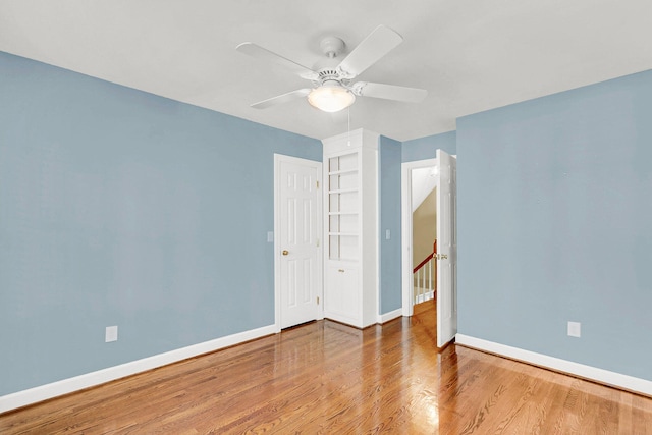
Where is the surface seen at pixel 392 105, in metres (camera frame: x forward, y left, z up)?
(3.16, -0.64, 1.08)

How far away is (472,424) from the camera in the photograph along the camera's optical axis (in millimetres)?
2148

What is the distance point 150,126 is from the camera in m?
2.95

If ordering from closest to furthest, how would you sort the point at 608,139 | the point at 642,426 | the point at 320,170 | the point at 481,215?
the point at 642,426 → the point at 608,139 → the point at 481,215 → the point at 320,170

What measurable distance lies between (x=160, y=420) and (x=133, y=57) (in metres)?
2.51

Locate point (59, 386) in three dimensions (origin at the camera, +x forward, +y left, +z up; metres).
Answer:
(2.45, 1.99, -1.26)

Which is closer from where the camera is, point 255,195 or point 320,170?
point 255,195

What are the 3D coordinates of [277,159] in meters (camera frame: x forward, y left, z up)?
(3.95, 0.58, 0.70)

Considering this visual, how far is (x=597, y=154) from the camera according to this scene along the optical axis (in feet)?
9.04

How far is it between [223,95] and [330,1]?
5.15ft

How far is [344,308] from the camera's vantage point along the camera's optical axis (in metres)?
4.27

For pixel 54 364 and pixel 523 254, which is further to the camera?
pixel 523 254

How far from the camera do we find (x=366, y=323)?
4.12 meters

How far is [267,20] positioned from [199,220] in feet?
6.67

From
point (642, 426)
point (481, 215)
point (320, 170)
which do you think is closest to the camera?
point (642, 426)

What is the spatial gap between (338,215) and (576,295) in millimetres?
2768

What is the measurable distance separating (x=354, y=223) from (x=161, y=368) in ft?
8.91

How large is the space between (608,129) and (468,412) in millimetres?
2518

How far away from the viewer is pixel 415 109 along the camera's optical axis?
328cm

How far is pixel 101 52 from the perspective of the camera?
2.24 meters

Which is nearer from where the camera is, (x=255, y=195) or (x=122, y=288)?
(x=122, y=288)

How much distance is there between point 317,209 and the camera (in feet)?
14.5

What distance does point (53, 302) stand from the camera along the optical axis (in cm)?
244
